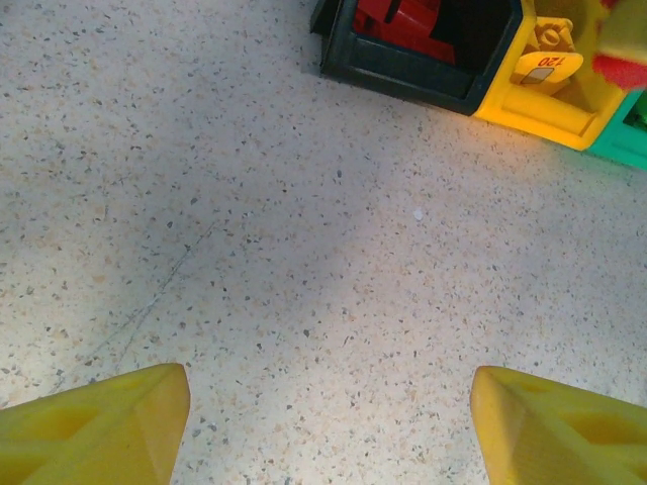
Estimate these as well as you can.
(1) Need to know the nearer one: the spot at (408, 335) or the yellow bin at (536, 101).
Solution: The spot at (408, 335) sits closer.
(2) Give me the difference in range between the spot at (174, 104) and the spot at (519, 389), the first being farther. Give it in mm.
Solution: Estimated 154 mm.
(3) depth from camera for the spot at (423, 144)
Give it in mm.
Solution: 297 mm, roughly.
(4) is the spot at (285, 51) more distant from the lens than the spot at (584, 16)
Solution: no
(5) For the log: distance between the yellow bin at (536, 101) and the spot at (584, 16) in mm?
Solution: Close to 117 mm.
(6) Estimate the distance between the camera and the spot at (380, 360). Give it in mm.
Solution: I'd estimate 236 mm.
(7) Now find how far the spot at (174, 104) is from the spot at (408, 335). Give it in mm.
Solution: ~199 mm
